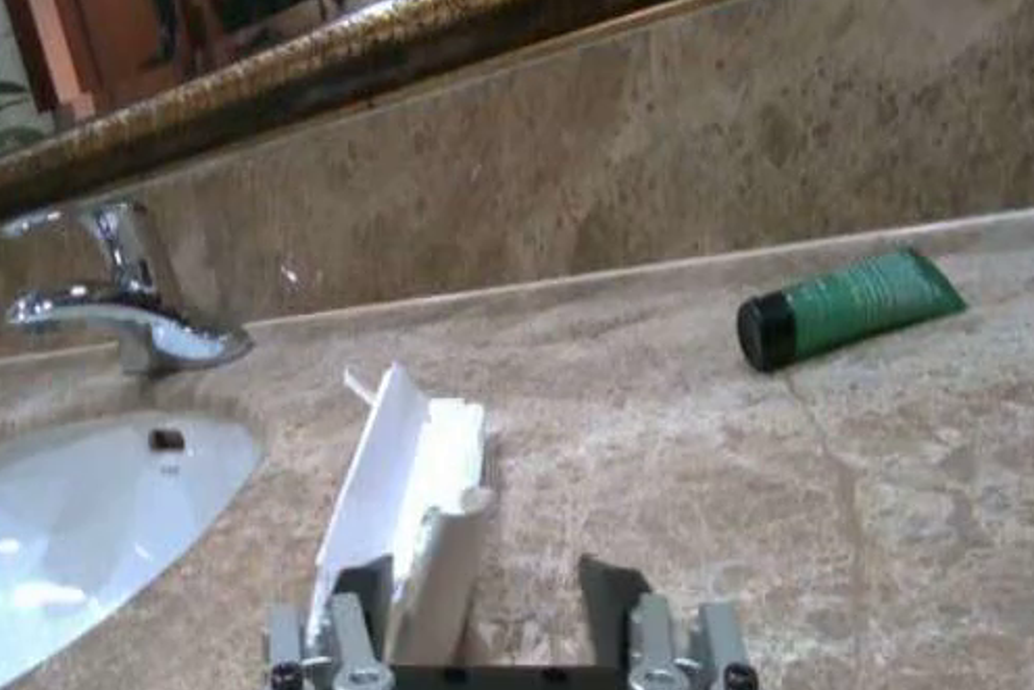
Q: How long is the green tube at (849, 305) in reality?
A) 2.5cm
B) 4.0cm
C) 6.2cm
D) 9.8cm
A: D
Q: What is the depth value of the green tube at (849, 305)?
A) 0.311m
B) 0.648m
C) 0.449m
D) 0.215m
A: A
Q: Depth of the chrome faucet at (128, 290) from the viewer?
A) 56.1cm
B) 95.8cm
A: A
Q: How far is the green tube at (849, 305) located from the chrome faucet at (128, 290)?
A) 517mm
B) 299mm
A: A
